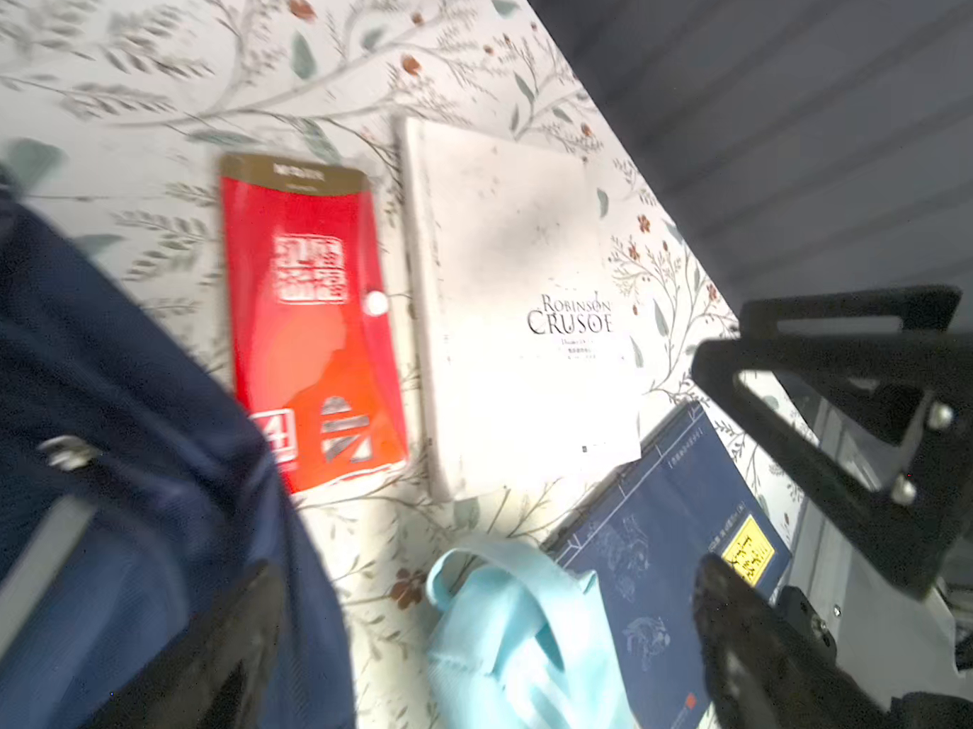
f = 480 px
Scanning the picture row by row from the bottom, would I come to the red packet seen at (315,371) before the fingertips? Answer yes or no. No.
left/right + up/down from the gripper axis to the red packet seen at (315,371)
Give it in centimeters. Left: 8.1cm and down: 4.4cm.
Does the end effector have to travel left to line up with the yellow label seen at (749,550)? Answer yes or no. No.
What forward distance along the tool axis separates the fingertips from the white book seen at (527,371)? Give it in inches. 7.5in.
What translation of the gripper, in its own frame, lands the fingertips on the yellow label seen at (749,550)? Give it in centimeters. Right: 20.4cm, down: 22.6cm and forward: 18.2cm.
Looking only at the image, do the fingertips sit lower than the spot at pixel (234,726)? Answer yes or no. No.
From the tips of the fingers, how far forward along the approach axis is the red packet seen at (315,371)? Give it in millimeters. 139mm.
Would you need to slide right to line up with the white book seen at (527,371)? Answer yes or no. Yes.
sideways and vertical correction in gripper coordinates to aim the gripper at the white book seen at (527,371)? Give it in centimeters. Right: 3.1cm and down: 7.9cm.
